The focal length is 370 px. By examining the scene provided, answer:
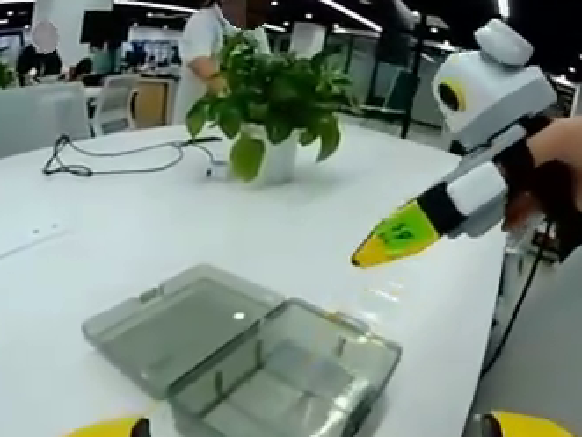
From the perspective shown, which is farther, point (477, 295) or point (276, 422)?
point (477, 295)

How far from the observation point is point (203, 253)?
481mm

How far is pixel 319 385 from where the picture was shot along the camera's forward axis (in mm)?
293

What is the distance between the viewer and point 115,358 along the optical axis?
0.25 m

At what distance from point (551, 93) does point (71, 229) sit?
597 mm

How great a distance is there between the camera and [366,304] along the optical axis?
42.2 centimetres

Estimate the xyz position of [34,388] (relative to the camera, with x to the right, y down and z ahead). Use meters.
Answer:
(-0.220, 0.135, 0.232)

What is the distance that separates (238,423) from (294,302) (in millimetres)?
124

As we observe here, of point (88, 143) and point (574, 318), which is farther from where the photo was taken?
point (88, 143)

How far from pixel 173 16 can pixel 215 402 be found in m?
6.28

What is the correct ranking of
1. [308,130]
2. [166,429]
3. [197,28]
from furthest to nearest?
[197,28] → [308,130] → [166,429]

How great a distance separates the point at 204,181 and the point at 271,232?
0.26 m

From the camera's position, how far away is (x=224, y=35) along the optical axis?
1.55m

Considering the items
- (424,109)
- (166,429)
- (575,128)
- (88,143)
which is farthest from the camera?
(424,109)

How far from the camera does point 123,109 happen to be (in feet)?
8.95

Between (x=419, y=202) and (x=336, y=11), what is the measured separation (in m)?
5.87

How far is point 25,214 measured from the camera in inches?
20.44

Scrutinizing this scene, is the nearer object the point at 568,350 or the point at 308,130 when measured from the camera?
the point at 568,350

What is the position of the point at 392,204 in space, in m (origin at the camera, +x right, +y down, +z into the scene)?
(0.220, -0.033, 0.783)

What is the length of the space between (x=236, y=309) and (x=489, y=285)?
0.39 meters

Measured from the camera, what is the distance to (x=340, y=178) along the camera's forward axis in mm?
915

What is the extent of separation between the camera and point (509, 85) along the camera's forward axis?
0.20m

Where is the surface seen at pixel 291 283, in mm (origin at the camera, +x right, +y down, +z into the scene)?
(0, 78, 443)
